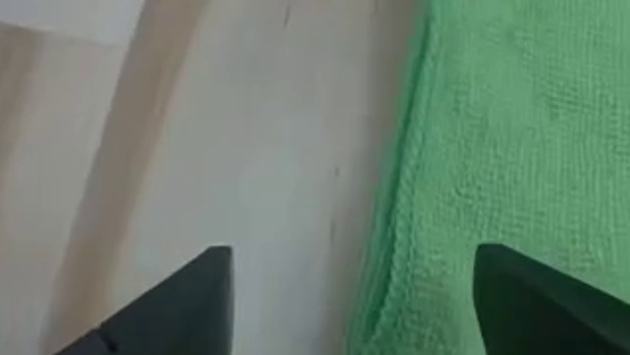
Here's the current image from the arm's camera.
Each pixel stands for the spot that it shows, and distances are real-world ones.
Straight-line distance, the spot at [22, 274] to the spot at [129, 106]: 4.2 cm.
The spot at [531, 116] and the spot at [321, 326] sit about 7.3 cm from each other.
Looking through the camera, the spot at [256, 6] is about 15.5 cm away.
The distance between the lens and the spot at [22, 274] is 12.7 cm.
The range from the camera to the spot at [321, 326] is 13.2 cm.
